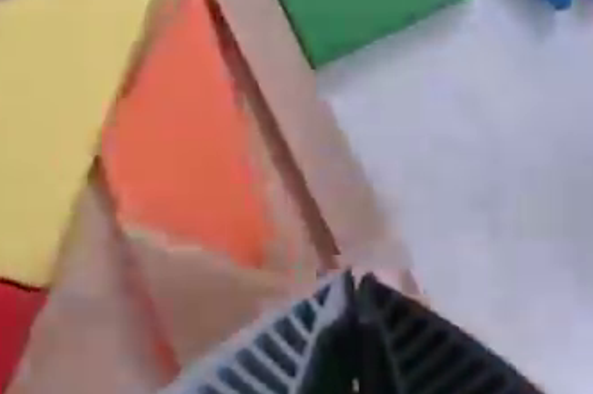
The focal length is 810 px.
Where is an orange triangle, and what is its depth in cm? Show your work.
Location: (181, 173)
Edges: (102, 157), (244, 120)
Size in the image = √((244 - 102)² + (157 - 120)²) = 147 px
Actual size ≈ 2.5 cm
Depth = focal length · actual size / size in the image = 810 · 2.5 / 147 = 13.8 cm
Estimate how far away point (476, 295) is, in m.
0.155
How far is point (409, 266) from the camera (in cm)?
15.1
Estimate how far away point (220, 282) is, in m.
0.146
